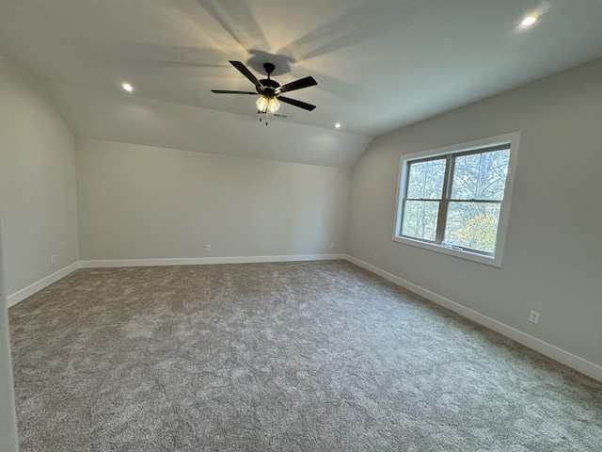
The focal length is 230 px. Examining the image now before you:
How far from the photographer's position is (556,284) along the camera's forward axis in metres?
2.25

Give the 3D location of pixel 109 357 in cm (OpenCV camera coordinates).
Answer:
(-163, 112, 195)

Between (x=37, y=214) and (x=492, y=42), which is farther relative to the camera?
(x=37, y=214)

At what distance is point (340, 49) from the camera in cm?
210

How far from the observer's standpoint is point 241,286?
142 inches

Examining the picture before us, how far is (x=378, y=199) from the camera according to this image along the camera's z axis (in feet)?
15.1

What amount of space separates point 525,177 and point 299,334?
2.96 meters

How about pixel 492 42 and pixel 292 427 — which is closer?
pixel 292 427

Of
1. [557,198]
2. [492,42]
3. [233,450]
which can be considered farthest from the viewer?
[557,198]

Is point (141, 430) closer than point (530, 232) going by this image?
Yes

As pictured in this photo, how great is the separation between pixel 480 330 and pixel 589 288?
3.38ft

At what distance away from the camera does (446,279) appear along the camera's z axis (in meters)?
3.24

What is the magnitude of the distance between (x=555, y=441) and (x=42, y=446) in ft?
9.90

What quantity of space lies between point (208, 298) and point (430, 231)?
11.5ft

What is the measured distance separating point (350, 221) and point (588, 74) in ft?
13.0

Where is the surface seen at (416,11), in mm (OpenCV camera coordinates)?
(833, -1546, 1658)

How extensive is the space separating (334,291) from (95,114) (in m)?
4.57

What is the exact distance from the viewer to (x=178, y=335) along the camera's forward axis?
2.29 metres

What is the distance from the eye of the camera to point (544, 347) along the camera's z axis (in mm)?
2303

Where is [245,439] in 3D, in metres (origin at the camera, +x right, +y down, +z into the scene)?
(-0.33, 1.25, 1.34)

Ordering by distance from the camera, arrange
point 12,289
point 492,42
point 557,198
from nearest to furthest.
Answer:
point 492,42 → point 557,198 → point 12,289

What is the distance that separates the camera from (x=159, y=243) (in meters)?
4.48

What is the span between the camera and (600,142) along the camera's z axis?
202 centimetres
